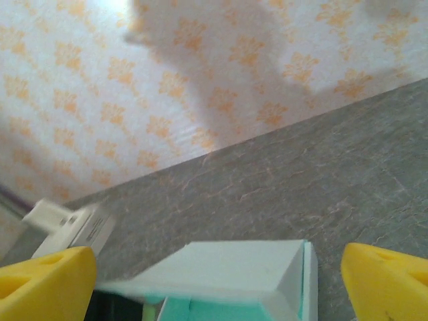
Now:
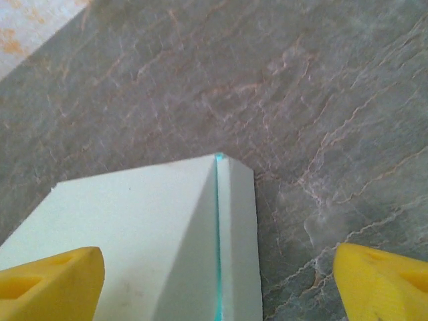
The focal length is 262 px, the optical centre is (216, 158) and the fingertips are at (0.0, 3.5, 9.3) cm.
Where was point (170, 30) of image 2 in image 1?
[267, 178]
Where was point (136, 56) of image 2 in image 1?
[241, 187]
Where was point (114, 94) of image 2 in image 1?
[222, 205]
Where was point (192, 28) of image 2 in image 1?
[281, 180]
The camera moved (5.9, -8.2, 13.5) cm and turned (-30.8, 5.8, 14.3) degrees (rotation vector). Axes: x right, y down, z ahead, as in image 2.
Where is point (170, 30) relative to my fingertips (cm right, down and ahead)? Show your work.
Same point in image 1: (267, 178)
Lens distortion: small
With the camera's turn undone = (267, 178) rotated by (30.8, -5.8, -14.3) degrees = (229, 18)
Disparity in x = 229 − 170 = 59 px
Pixels from centre = 229 − 216 = 13 px
Depth = (focal length × move right − pixels from centre × move ahead) / disparity = (262 × 5.9 − 13 × 13.5) / 59 = (1545.8 − 175.5) / 59 = 1370.3 / 59 = 23.2 cm
Right of the camera = (x − centre x) × depth / focal length = (170 − 216) × 23.2 / 262 = -4.1 cm
Down from the camera = (y − centre y) × depth / focal length = (30 − 158) × 23.2 / 262 = -11.3 cm
Offset = (right, down, depth) − fingertips = (-4.1, -11.3, 23.2) − (0.0, 3.5, 9.3) = (-4.1, -14.8, 13.9) cm
Between the fingers? no
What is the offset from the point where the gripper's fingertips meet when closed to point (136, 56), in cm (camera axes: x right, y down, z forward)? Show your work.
Same point in image 1: (241, 187)
Lens distortion: small
With the camera's turn undone = (241, 187) rotated by (30.8, -5.8, -14.3) degrees = (203, 36)
Disparity in x = 203 − 136 = 67 px
Pixels from centre = 203 − 216 = -13 px
Depth = (focal length × move right − pixels from centre × move ahead) / disparity = (262 × 5.9 − (-13) × 13.5) / 67 = (1545.8 − (-175.5)) / 67 = 1721.3 / 67 = 25.7 cm
Right of the camera = (x − centre x) × depth / focal length = (136 − 216) × 25.7 / 262 = -7.8 cm
Down from the camera = (y − centre y) × depth / focal length = (56 − 158) × 25.7 / 262 = -10.0 cm
Offset = (right, down, depth) − fingertips = (-7.8, -10.0, 25.7) − (0.0, 3.5, 9.3) = (-7.8, -13.5, 16.4) cm
Between the fingers? no
